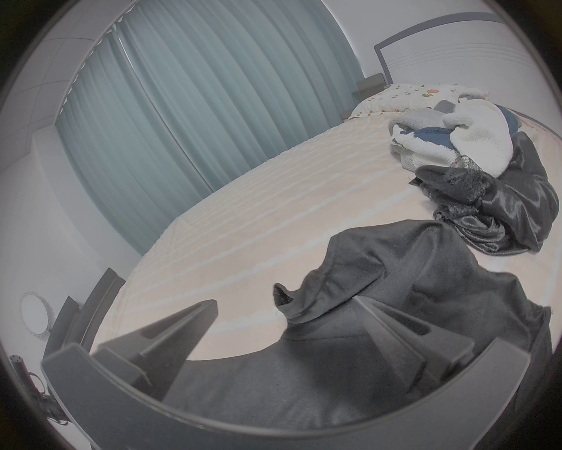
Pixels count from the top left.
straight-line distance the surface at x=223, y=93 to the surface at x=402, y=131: 1275 mm.
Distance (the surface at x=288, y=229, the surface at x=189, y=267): 266 mm.
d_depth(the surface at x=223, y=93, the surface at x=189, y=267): 568 mm.
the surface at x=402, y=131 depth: 210 mm.
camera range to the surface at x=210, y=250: 341 mm.
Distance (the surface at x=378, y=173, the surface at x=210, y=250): 395 mm.
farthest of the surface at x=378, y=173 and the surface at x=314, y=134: The surface at x=314, y=134.
